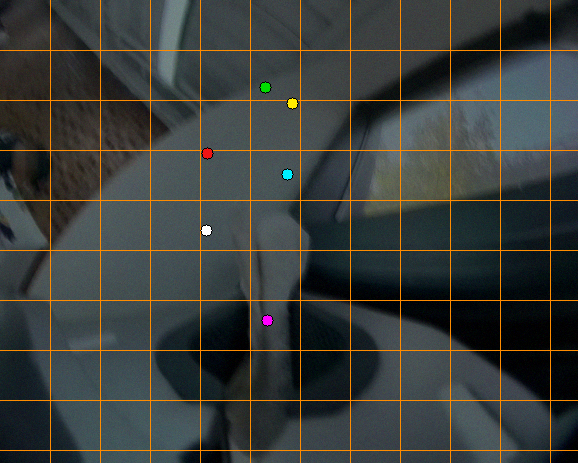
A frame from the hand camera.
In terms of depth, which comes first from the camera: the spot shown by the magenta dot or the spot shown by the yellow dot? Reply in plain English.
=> Of the spot shown by the yellow dot and the spot shown by the magenta dot, the one nearer the lens is the spot shown by the magenta dot.
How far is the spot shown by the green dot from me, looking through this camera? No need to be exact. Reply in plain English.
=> The distance from the camera to the spot shown by the green dot comes out to 31 cm.
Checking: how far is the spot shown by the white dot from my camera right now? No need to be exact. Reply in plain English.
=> The distance from the camera to the spot shown by the white dot is 23 cm.
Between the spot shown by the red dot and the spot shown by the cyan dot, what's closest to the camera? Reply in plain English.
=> Looking at the spot shown by the red dot and the spot shown by the cyan dot, the camera sits closer to the spot shown by the red dot.
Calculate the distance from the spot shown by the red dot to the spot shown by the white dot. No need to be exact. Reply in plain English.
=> Measured point to point, the spot shown by the red dot and the spot shown by the white dot are 13 cm apart.
